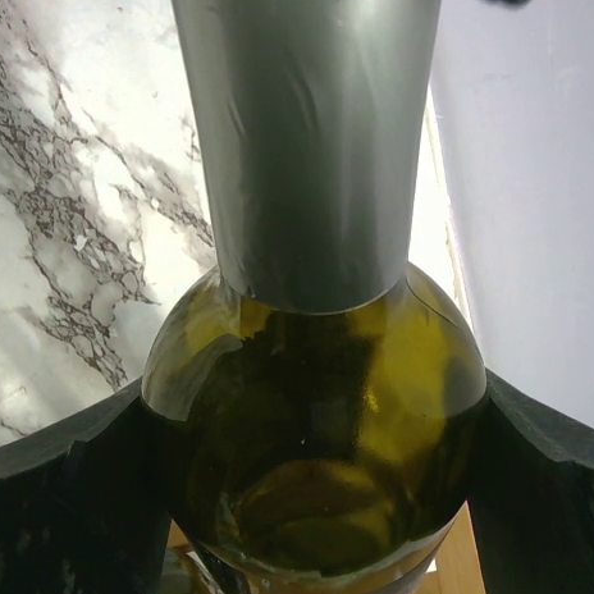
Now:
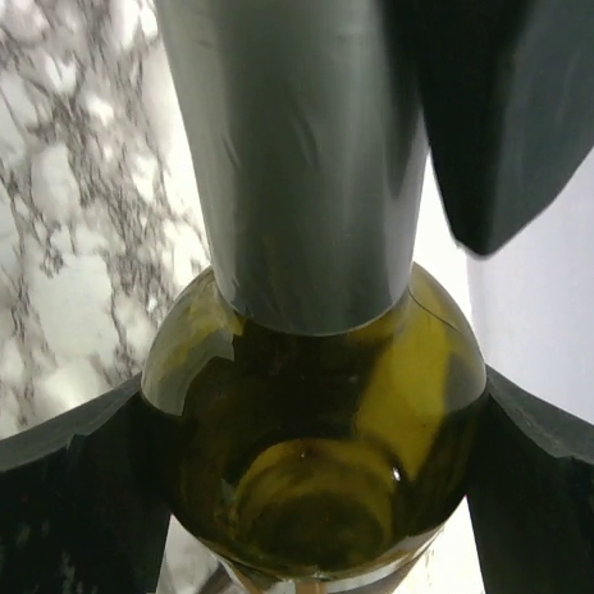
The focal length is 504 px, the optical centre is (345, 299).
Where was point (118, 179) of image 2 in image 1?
[4, 102]
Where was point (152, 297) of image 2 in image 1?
[79, 235]
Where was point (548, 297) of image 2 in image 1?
[531, 180]
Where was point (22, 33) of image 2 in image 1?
out of view
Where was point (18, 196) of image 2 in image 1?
out of view
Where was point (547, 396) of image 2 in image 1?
[532, 283]
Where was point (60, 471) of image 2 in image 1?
on the gripper
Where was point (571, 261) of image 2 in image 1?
[555, 138]
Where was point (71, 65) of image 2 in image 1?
out of view
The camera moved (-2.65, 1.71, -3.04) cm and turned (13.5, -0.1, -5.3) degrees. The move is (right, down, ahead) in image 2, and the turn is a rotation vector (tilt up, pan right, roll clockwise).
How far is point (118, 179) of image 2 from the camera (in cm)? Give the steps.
In image 1: (4, 102)
Lens distortion: too large to triangulate
Estimated depth ≈ 28.5 cm
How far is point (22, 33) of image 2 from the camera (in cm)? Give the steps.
In image 1: out of view, so can't triangulate
Estimated depth ≈ 24.8 cm
